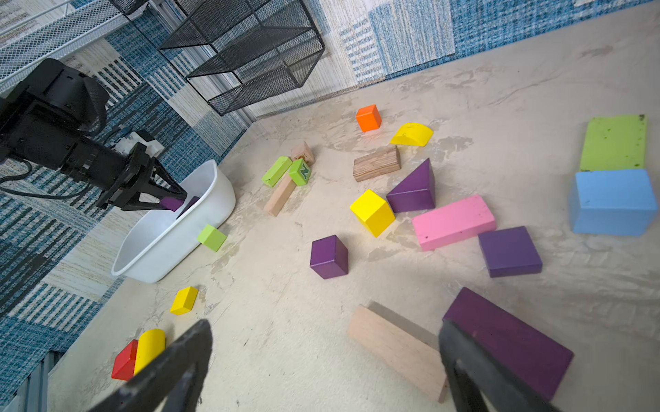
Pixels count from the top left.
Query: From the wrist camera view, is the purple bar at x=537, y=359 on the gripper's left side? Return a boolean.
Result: false
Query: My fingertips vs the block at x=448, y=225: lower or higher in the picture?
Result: The fingertips are lower in the picture.
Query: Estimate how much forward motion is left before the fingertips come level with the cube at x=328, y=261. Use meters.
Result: About 0.117 m, forward only.
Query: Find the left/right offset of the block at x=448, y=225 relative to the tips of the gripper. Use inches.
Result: Something like 4.1 in right.
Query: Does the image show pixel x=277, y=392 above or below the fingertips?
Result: In the image, pixel x=277, y=392 is below the fingertips.
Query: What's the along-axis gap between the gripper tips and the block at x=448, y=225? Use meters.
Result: Roughly 0.111 m.
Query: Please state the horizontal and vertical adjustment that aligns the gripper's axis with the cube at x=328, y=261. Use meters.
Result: You'd move 0.001 m right and 0.059 m down.
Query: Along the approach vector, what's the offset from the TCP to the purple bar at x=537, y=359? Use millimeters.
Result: Roughly 19 mm.
